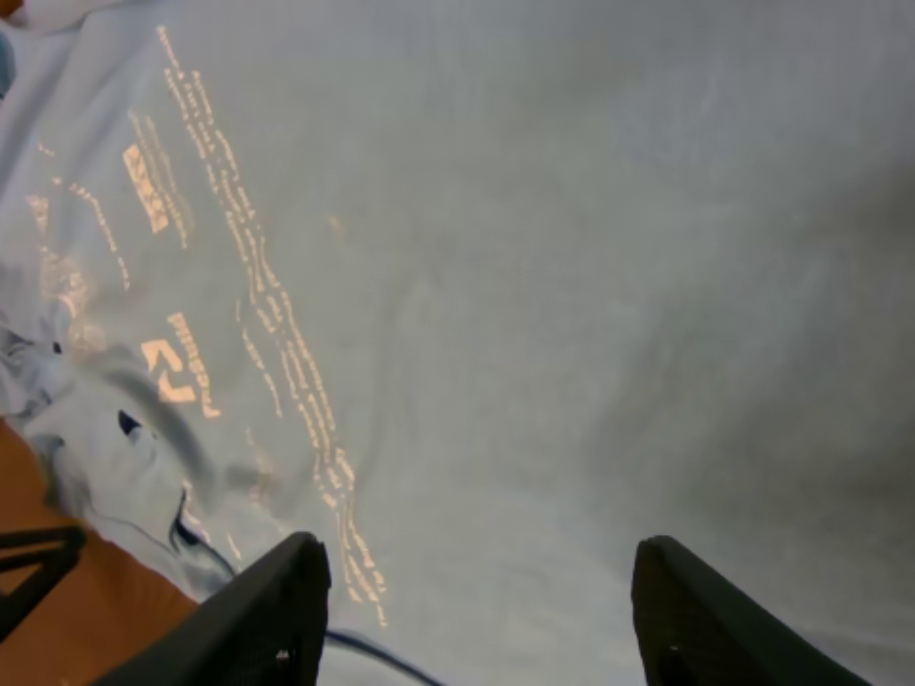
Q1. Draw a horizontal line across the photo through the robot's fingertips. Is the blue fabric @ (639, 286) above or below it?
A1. Above.

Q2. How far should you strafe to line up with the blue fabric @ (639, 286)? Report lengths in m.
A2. Right: 0.039 m.

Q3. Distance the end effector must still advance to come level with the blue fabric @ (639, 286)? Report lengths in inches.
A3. 2.9 in.

